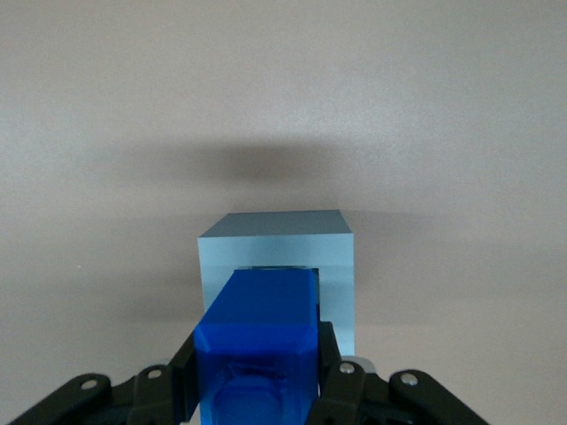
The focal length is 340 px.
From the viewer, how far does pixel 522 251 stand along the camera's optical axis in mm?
274

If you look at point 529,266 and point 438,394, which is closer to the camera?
point 438,394

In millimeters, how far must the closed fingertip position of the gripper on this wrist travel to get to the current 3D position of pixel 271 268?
53

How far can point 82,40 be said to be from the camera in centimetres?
26.2

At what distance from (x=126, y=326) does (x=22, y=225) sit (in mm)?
124

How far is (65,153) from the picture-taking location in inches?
10.93

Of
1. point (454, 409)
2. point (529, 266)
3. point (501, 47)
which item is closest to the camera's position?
point (454, 409)

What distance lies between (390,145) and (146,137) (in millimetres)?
193

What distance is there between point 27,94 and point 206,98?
0.145 meters

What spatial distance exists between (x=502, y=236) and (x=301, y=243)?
0.181 metres

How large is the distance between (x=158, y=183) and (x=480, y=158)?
25.7 centimetres

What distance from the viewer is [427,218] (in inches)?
10.76

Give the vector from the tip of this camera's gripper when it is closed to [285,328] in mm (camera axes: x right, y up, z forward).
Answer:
(9, 9, -25)

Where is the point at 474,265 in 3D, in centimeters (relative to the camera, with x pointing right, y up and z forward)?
(15.3, -4.3, 27.8)

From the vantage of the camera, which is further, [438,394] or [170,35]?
[170,35]

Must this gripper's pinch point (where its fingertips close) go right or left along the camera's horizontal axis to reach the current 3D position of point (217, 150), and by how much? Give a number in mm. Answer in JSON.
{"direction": "left", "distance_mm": 46}

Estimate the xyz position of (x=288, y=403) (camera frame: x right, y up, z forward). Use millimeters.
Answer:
(0, -69, 122)

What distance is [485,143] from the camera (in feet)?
0.859

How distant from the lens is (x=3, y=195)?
0.286 m

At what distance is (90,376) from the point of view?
0.103 metres

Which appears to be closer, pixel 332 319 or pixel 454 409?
pixel 454 409

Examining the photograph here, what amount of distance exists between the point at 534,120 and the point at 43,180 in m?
0.395

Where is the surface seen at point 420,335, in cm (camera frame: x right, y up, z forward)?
(11.3, -10.4, 28.9)

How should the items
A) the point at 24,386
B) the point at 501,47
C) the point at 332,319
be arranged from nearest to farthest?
the point at 332,319, the point at 501,47, the point at 24,386

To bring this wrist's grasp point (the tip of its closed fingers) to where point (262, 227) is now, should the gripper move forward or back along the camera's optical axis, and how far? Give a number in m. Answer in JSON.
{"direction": "forward", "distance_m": 0.066}

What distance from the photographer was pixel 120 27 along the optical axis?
0.260m

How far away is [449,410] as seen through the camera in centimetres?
8.6
